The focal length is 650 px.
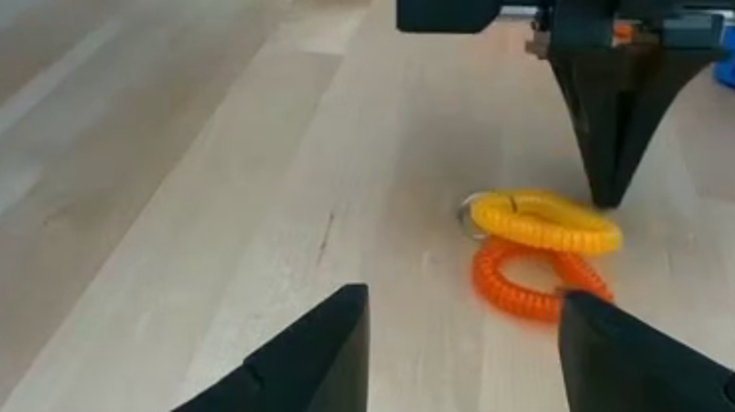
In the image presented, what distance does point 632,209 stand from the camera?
0.930ft

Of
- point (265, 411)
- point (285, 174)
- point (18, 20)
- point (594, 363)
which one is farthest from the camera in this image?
point (18, 20)

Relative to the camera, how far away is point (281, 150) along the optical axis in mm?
304

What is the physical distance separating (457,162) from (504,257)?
65 mm

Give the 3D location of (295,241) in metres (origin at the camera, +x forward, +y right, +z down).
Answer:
(0.259, -0.028, 0.014)

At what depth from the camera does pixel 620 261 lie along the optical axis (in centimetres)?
25.9

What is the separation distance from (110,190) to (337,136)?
0.344 ft

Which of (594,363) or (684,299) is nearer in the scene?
(594,363)

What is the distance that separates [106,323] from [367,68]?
0.203 meters

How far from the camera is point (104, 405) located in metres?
0.202

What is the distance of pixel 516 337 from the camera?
228 millimetres

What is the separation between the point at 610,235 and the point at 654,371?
18.7 cm

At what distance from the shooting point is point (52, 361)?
213 mm

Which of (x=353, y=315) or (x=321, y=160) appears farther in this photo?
(x=321, y=160)

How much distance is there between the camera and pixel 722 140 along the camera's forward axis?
1.080ft

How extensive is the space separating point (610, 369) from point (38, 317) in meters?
0.204

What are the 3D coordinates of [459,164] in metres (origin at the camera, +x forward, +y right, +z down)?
(0.303, 0.044, -0.020)

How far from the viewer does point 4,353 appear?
0.214m

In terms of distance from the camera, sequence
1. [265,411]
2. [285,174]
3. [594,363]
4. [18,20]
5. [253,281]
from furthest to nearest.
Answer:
1. [18,20]
2. [285,174]
3. [253,281]
4. [594,363]
5. [265,411]

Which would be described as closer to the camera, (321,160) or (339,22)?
(321,160)

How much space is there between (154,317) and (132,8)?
248 millimetres

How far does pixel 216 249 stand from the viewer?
254 millimetres

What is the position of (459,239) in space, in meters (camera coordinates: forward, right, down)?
(0.264, 0.038, 0.014)
